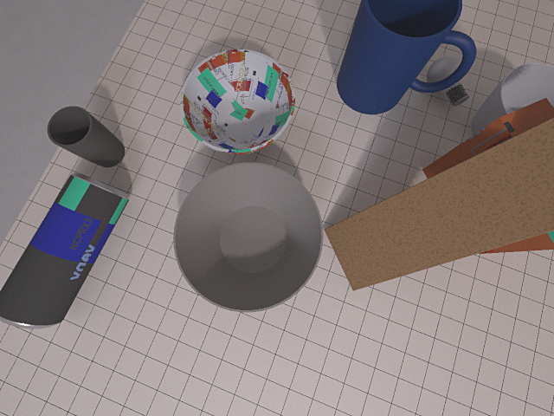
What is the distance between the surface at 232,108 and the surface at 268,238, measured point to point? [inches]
5.9
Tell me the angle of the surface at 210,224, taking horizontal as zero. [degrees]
56
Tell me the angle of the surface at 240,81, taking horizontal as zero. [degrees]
57
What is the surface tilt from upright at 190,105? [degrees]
21
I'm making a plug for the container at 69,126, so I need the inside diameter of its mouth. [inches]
1.4
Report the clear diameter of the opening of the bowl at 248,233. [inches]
4.9
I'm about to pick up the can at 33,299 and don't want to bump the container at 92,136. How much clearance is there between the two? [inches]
0.6
